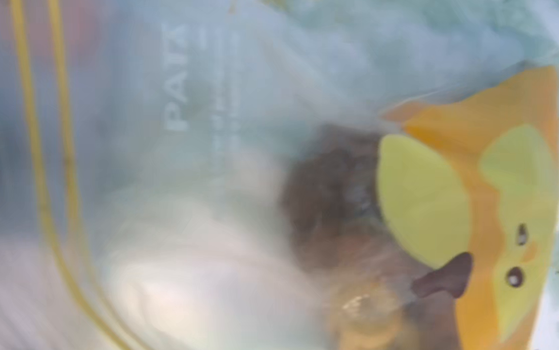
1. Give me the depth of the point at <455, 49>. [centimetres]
15.4 cm
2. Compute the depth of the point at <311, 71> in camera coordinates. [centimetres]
14.8 cm
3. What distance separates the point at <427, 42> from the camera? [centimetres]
15.2 cm
